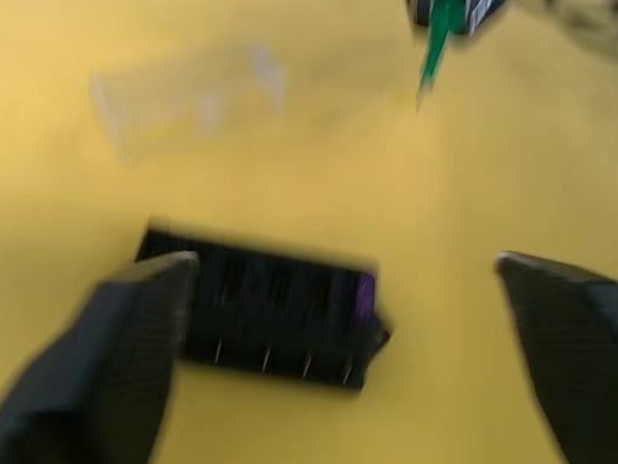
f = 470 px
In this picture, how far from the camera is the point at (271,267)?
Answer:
18.2 centimeters
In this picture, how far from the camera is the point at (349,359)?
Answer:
17.5 centimeters
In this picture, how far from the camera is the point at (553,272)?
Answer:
8.4 centimeters
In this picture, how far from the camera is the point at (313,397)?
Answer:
18.5 centimeters
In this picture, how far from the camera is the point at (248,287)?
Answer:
17.7 centimeters
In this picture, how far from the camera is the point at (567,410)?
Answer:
7.7 centimeters
